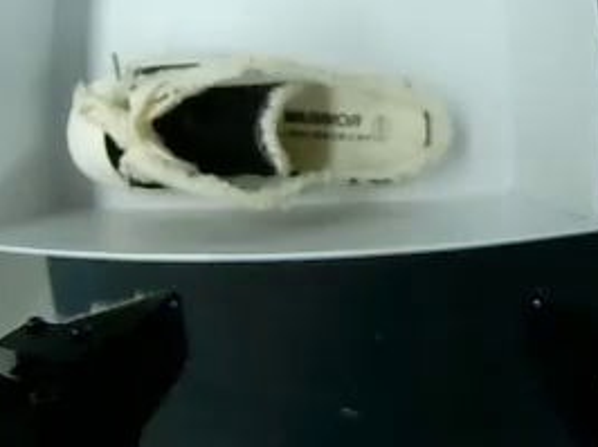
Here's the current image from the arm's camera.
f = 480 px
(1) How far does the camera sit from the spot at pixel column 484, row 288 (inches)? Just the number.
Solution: 13.7
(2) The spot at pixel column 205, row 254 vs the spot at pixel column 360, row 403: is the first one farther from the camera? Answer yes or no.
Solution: No
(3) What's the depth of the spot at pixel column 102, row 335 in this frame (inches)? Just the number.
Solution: 3.3
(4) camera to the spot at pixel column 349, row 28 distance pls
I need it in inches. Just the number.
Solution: 12.5
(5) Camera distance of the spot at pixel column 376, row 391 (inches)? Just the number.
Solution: 14.7
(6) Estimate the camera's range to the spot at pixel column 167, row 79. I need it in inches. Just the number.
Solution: 10.2
